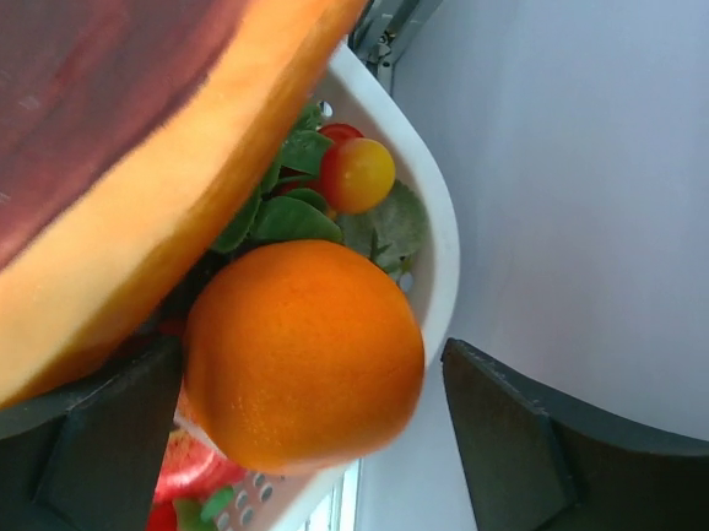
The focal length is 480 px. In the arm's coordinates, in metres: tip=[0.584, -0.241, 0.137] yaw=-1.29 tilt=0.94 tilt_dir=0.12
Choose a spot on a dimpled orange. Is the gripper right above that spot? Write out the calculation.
Dimpled orange: at (306, 356)
Going straight down, the gripper lands at: (309, 351)
Offset right in the picture ≈ -0.005 m
Offset up in the picture ≈ 0.000 m
Picture right, in the arm's axes = (cos(yaw), sin(yaw)) = (cos(-1.29), sin(-1.29)) = (0.277, -0.961)
Picture up, in the arm's axes = (-sin(yaw), cos(yaw)) = (0.961, 0.277)
Move = offset right × picture right + offset up × picture up = -0.005 × (0.277, -0.961) + 0.000 × (0.961, 0.277) = (-0.001, 0.005) m
Goal = tip + move = (0.584, -0.241) + (-0.001, 0.005) = (0.583, -0.236) m
Length of the move = √((-0.001)² + 0.005²) = 0.005 m
Lined up (within 0.02 m)? 0.005 < 0.02, so yes
